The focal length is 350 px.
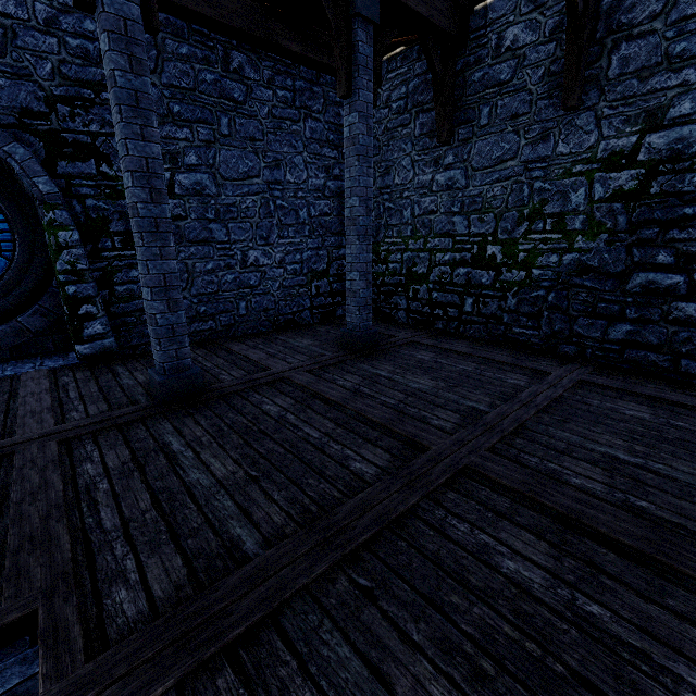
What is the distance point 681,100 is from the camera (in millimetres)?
4570

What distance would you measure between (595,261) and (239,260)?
21.6 ft

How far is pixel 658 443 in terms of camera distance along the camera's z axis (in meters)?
3.39

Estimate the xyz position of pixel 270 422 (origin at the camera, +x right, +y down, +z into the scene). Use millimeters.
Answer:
(-873, 837, 3908)

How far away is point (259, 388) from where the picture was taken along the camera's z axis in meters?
4.86

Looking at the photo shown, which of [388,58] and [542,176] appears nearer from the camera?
[542,176]

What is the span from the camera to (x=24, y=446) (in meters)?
3.44

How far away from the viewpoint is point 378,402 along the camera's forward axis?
437 centimetres

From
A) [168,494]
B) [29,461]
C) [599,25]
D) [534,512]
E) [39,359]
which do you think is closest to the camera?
[534,512]

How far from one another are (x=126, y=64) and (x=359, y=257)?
3.73 m

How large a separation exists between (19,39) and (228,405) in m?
5.85

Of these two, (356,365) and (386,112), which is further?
(386,112)

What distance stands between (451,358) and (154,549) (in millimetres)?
5002

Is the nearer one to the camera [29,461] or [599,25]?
[29,461]

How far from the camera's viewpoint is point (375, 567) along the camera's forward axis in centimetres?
212

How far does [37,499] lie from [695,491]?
16.8ft

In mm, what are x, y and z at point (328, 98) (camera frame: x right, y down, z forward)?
(-443, -5810, 8102)

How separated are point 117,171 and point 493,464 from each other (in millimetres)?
7037

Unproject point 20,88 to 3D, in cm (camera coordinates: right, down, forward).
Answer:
(-462, -366, 491)

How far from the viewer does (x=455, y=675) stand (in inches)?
62.1

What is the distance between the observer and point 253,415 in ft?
13.3

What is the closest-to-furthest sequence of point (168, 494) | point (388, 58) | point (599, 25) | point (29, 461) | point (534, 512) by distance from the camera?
point (534, 512)
point (168, 494)
point (29, 461)
point (599, 25)
point (388, 58)

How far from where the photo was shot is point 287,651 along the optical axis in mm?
1681
